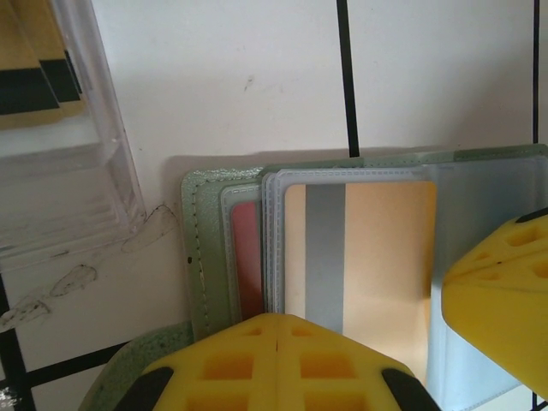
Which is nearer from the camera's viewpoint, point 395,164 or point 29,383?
point 29,383

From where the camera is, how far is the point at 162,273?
88 mm

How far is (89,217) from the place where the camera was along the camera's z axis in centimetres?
7.9

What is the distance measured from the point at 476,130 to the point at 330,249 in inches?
3.31

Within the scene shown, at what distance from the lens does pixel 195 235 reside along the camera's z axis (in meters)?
0.090

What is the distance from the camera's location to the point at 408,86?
116 millimetres

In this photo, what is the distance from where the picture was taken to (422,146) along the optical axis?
0.121 m

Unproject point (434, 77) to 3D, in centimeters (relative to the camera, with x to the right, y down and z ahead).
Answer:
(5.8, -4.7, 12.1)

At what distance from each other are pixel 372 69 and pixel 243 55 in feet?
0.144

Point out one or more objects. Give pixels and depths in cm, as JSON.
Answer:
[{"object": "card holder", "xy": [479, 205], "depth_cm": 12.4}]

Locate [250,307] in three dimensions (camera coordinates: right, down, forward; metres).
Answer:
(-0.006, 0.028, 0.095)

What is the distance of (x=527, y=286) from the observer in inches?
3.22

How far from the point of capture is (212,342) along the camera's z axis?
0.075 metres

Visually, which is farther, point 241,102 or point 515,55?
point 515,55

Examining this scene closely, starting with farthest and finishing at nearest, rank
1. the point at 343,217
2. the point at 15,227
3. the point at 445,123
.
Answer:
the point at 445,123
the point at 343,217
the point at 15,227

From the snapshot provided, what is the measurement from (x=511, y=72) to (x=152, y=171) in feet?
0.481

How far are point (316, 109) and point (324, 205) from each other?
0.097 feet

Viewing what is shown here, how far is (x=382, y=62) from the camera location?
0.362 ft
